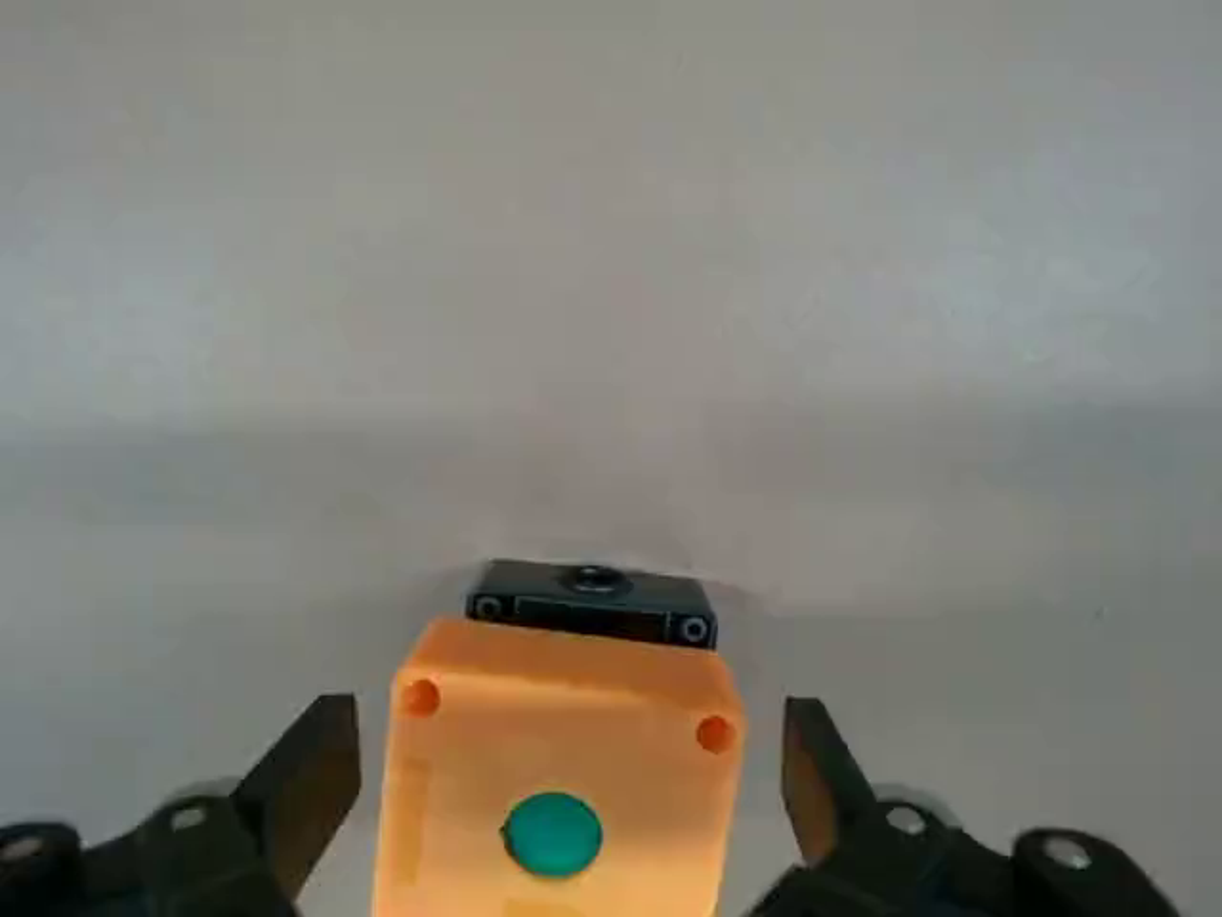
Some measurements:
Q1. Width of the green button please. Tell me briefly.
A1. Looks like 2.1 cm.

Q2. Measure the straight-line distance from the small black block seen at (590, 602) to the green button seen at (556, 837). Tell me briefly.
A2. About 6.3 cm apart.

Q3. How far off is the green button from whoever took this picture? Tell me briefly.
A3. It's roughly 15.6 cm from the lens.

